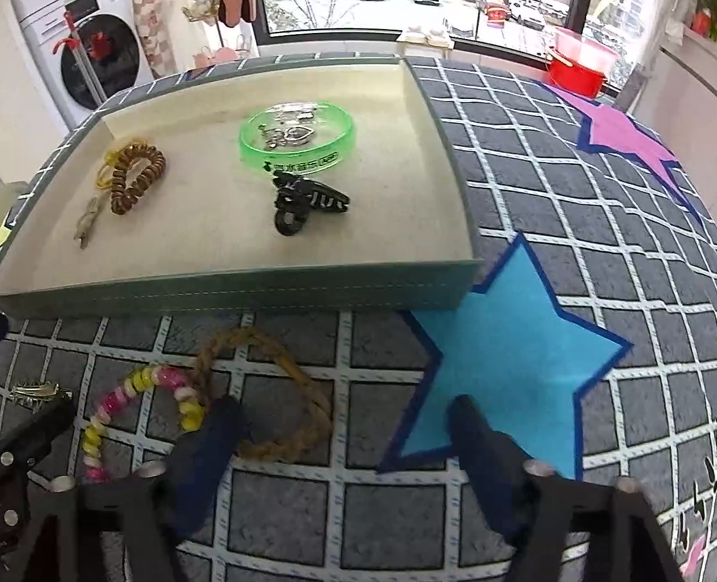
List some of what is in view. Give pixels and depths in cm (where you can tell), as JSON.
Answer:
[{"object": "braided tan bracelet", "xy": [303, 381]}, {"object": "green bangle", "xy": [297, 144]}, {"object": "blue star", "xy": [506, 356], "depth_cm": 13.3}]

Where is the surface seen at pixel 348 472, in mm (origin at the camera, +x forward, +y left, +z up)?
(109, 3, -65)

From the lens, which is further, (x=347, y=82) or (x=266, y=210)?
(x=347, y=82)

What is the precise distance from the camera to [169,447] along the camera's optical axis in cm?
11.1

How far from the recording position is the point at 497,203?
0.181 meters

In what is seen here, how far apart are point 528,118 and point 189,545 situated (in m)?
0.360

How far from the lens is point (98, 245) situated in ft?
0.548

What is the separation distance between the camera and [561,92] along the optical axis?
0.287 m

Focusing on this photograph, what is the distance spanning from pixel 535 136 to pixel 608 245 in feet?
0.365

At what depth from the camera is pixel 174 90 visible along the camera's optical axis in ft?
0.744

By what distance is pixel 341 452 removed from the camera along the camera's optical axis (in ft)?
0.373

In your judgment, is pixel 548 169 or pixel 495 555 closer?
pixel 495 555

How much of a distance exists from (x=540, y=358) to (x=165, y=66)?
203.4 cm

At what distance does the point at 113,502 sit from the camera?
0.051 m

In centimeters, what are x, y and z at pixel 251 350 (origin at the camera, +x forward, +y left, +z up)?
(13.5, 4.5, -2.5)

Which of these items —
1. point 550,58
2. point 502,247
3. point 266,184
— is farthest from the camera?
point 550,58

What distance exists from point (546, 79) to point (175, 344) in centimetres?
212.4

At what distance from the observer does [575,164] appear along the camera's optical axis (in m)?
0.206
